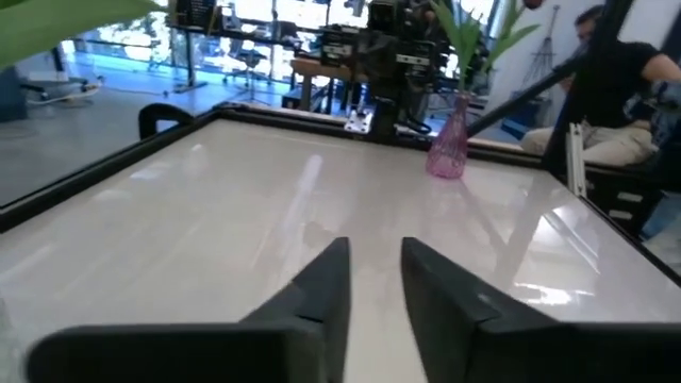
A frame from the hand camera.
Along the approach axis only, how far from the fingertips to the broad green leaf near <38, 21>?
approximately 2.5 centimetres
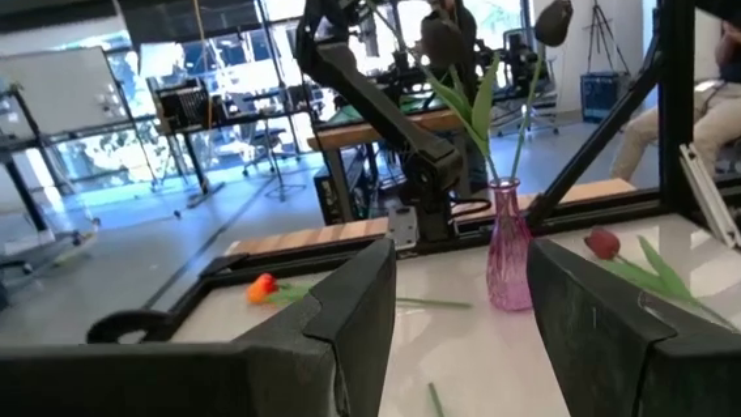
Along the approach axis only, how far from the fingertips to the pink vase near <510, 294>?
approximately 30.8 centimetres
